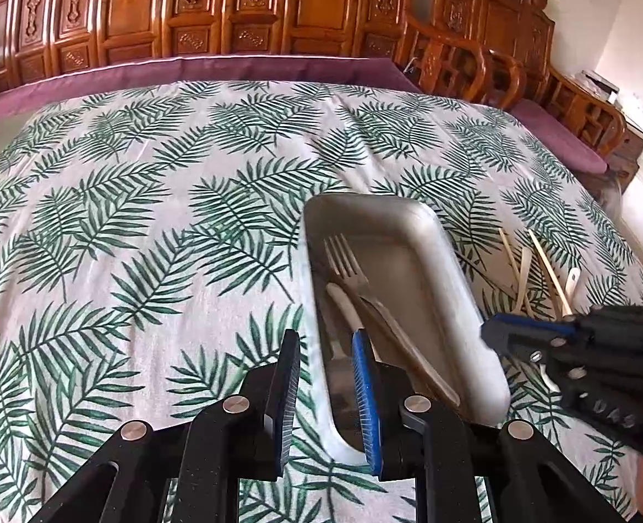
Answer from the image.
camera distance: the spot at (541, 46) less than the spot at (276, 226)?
no
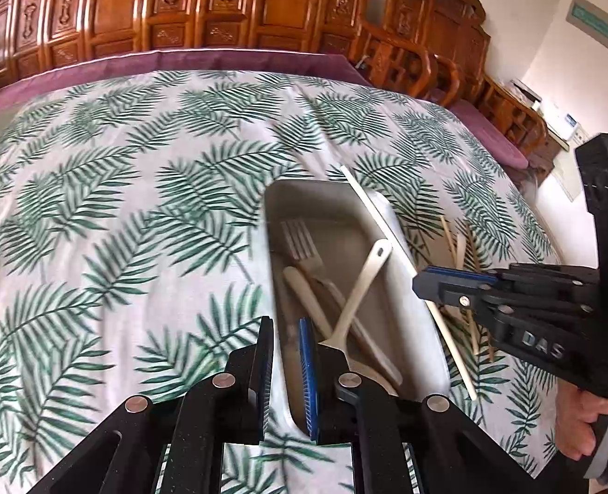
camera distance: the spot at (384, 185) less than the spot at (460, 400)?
no
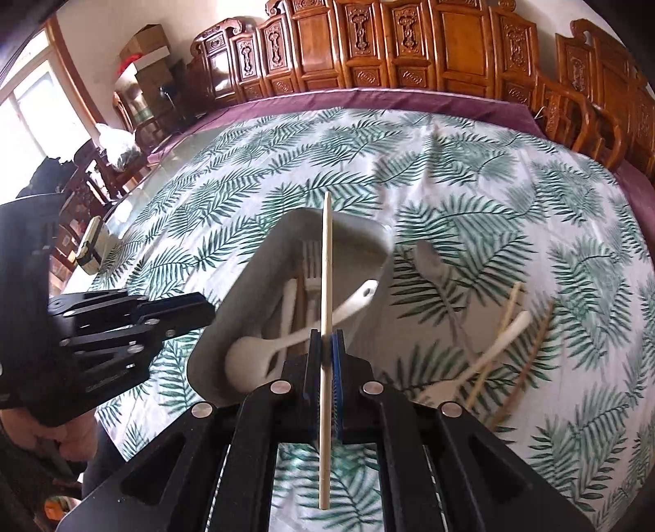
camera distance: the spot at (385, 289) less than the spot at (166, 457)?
no
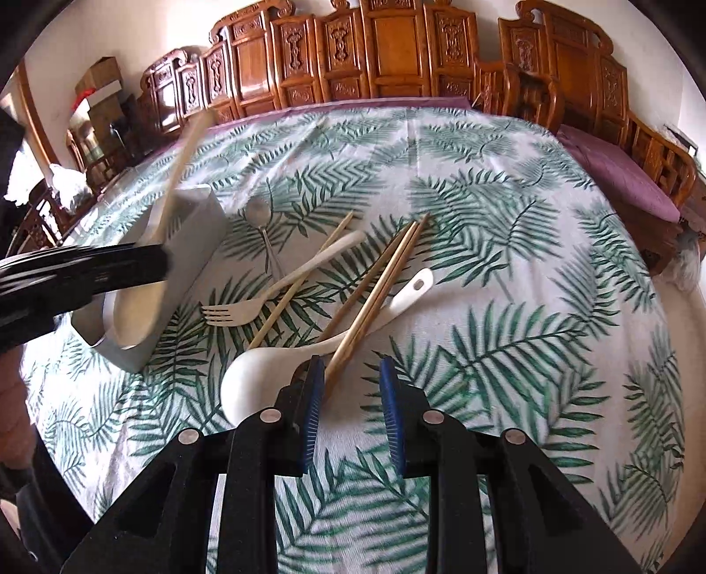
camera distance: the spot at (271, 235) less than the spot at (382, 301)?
no
